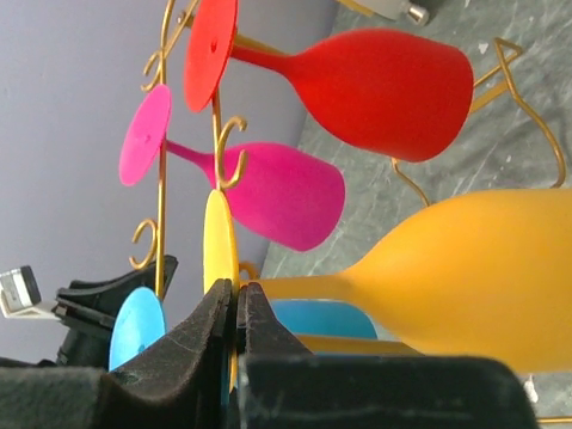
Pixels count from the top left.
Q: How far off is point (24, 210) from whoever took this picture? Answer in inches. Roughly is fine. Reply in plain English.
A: Point (24, 210) lies at roughly 27 inches from the camera.
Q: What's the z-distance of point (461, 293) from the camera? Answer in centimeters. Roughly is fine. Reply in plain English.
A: Point (461, 293) has a depth from the camera of 17 centimeters.
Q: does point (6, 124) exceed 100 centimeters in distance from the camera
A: no
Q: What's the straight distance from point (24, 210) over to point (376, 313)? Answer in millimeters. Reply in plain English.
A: Point (376, 313) lies at a distance from point (24, 210) of about 660 millimeters.
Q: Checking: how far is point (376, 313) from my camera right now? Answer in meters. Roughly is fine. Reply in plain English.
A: Point (376, 313) is at a depth of 0.18 meters.
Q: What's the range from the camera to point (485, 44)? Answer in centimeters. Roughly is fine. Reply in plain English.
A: The z-distance from the camera to point (485, 44) is 52 centimeters.
